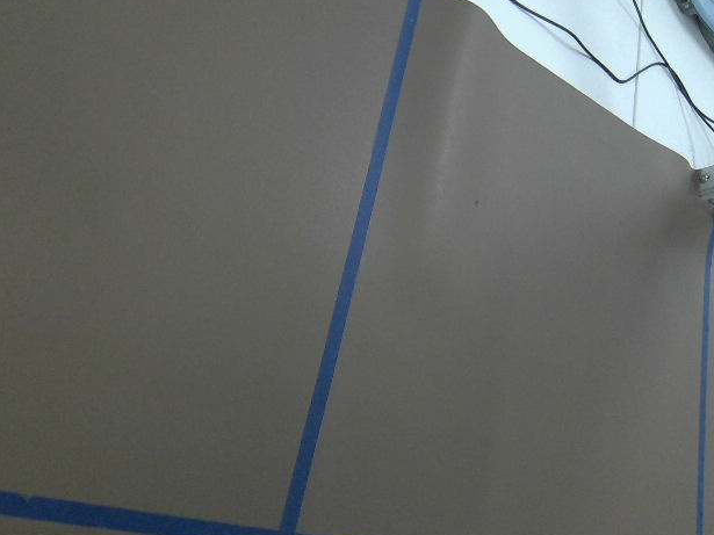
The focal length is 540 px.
Estimate the distance between the camera and the point at <418, 203>. (in centimeters) Number only.
=> 38.3
Estimate the distance between the camera and the point at <17, 78>. (in centimeters) Number only.
=> 27.0
Estimate the distance between the camera and the point at <62, 188>. (in centimeters) Number only.
=> 27.2
Estimate the distance between the camera and the point at <677, 475>. (in centimeters) Number only.
=> 48.1
Estimate the distance between the camera and the point at <466, 293>. (in centimeters) Number only.
=> 39.2
Estimate the distance between the camera and the point at <53, 160>. (in centimeters) Number only.
=> 27.3
